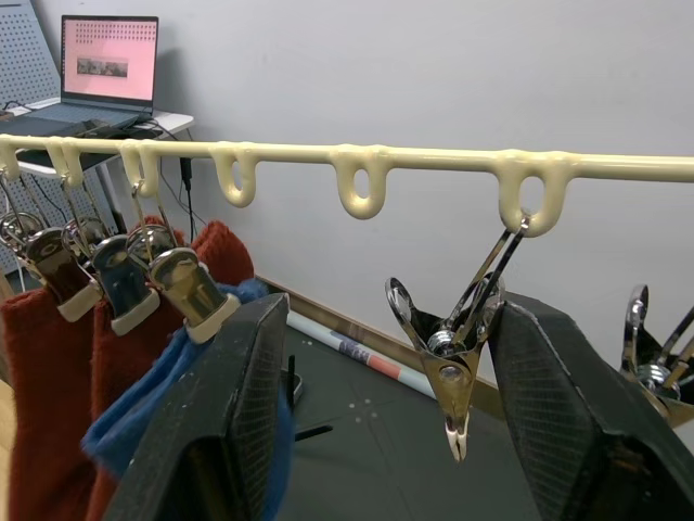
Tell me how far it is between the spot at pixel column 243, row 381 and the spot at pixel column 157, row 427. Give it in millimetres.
14 mm
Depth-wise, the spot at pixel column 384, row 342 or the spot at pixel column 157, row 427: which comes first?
the spot at pixel column 157, row 427
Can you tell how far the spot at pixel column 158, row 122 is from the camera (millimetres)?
1024 mm
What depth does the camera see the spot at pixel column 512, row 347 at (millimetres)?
88 mm
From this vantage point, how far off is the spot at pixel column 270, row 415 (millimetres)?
82 mm
